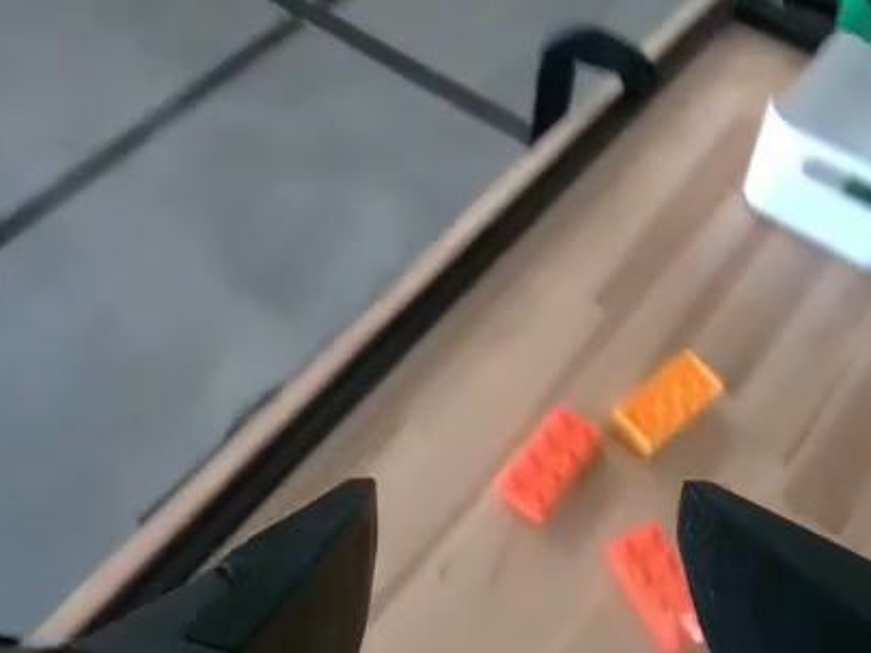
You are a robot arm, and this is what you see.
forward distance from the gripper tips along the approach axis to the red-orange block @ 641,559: 9 in.
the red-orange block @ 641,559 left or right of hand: Right.
